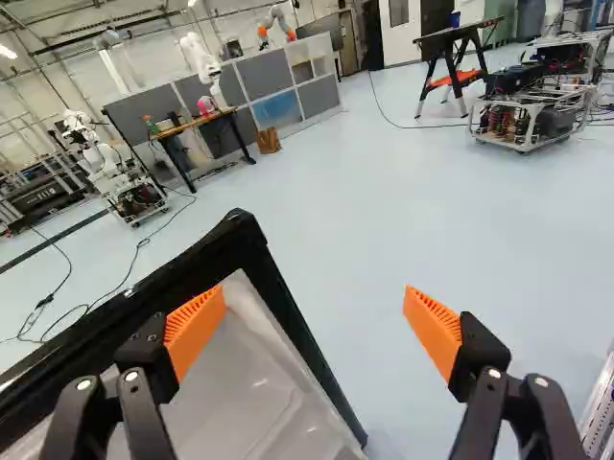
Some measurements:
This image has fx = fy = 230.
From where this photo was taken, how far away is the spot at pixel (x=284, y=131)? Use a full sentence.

Seen from the camera, the spot at pixel (x=284, y=131) lies at a depth of 382.1 cm.

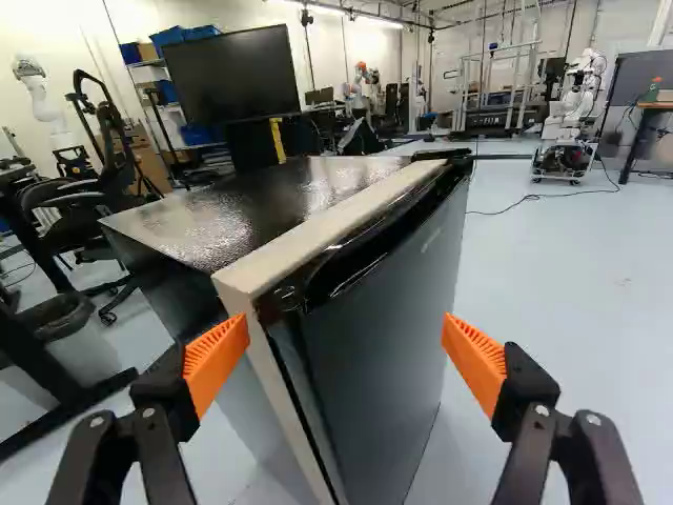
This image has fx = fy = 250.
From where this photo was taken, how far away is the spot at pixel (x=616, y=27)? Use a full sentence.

Seen from the camera, the spot at pixel (x=616, y=27) lies at a depth of 539.5 cm.

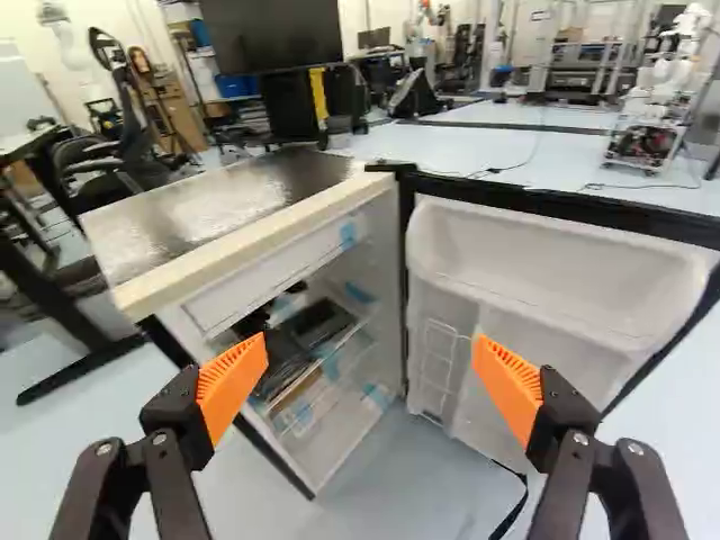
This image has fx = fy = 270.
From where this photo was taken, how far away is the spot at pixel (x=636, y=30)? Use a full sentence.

Seen from the camera, the spot at pixel (x=636, y=30) lies at a depth of 428.9 cm.

